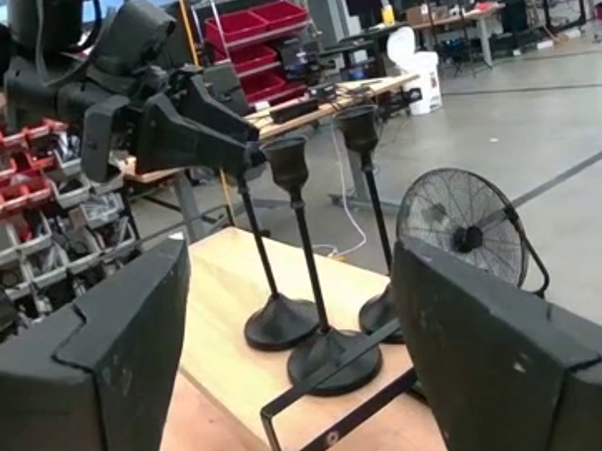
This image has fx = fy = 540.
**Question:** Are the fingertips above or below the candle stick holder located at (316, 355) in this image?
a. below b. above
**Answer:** b. above

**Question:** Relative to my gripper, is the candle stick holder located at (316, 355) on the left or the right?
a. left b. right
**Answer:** b. right

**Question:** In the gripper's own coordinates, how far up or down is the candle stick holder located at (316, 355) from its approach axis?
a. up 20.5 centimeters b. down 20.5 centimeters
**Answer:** b. down 20.5 centimeters

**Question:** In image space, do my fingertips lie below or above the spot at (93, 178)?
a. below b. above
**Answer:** a. below

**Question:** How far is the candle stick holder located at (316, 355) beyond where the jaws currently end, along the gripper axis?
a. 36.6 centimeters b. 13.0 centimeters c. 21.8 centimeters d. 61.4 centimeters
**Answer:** c. 21.8 centimeters

